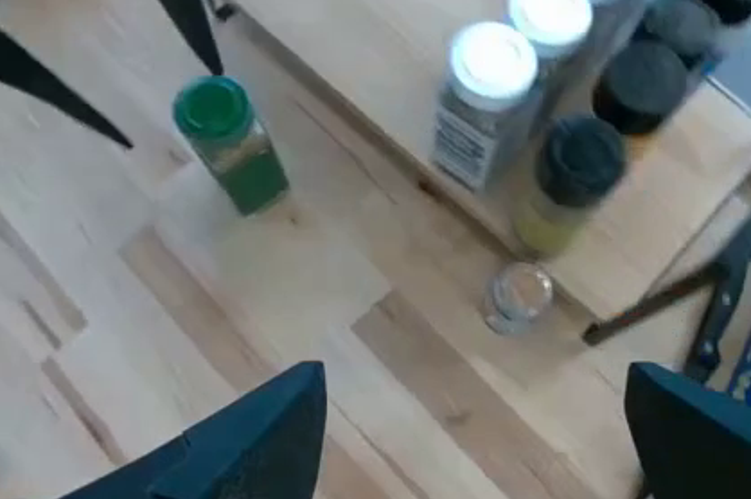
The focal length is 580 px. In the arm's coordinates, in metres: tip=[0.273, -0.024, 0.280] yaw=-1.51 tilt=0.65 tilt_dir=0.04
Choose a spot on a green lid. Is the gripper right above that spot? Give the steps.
Green lid: at (212, 105)
Spot straight below the gripper: (432, 436)
Error right in the picture ≈ -0.129 m
Error up in the picture ≈ 0.180 m
Picture right, in the arm's axes = (cos(yaw), sin(yaw)) = (cos(-1.51), sin(-1.51)) = (0.061, -0.998)
Picture up, in the arm's axes = (-sin(yaw), cos(yaw)) = (0.998, 0.061)
Move = error right * picture right + error up * picture up = -0.129 * (0.061, -0.998) + 0.180 * (0.998, 0.061) = (0.172, 0.140) m
New position = tip + move = (0.273, -0.024) + (0.172, 0.140) = (0.445, 0.116) m
Length of the move = sqrt(0.172^2 + 0.140^2) = 0.222 m
Lined up (within 0.02 m)? 0.222 >= 0.02, so no
